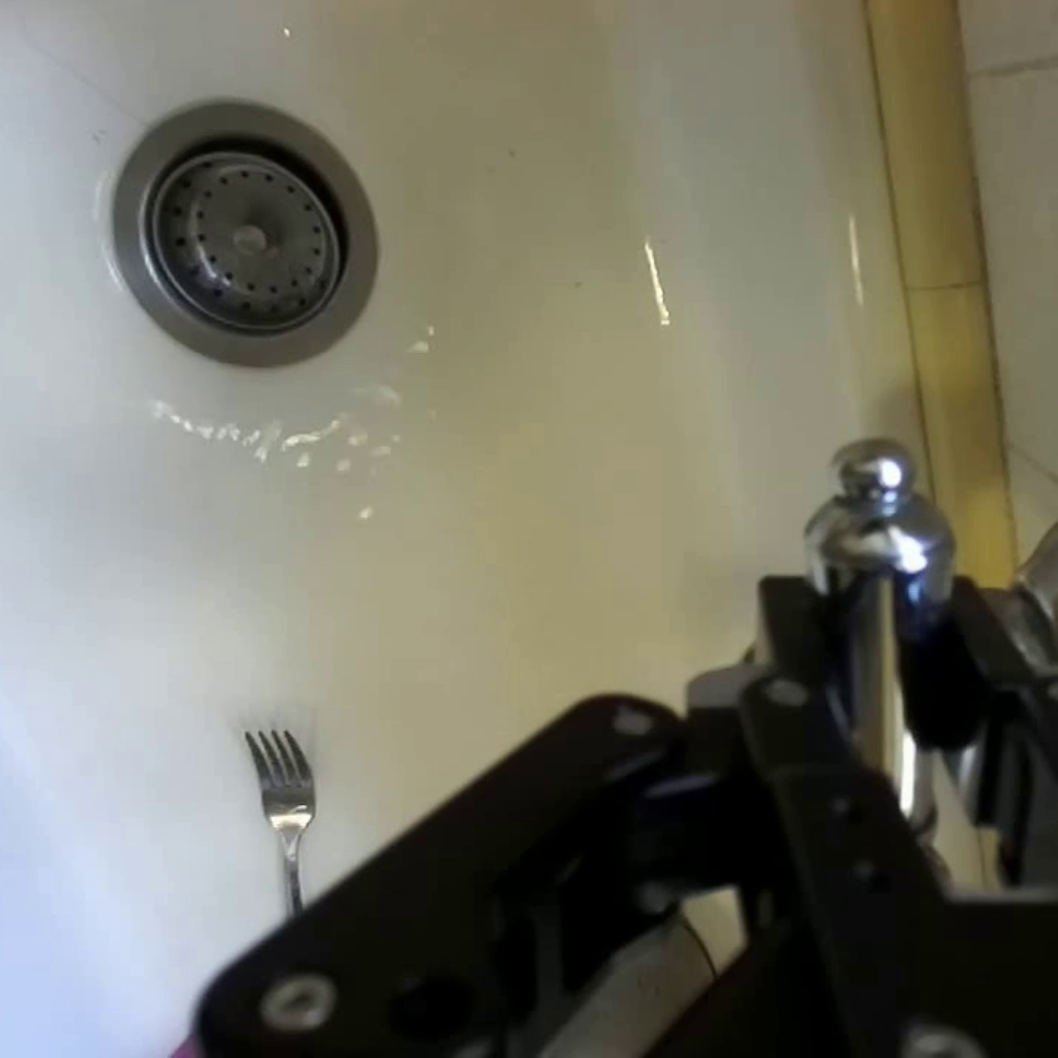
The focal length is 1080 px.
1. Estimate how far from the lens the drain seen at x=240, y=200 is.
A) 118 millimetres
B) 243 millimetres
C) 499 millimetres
C
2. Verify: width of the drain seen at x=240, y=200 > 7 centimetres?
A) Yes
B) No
A
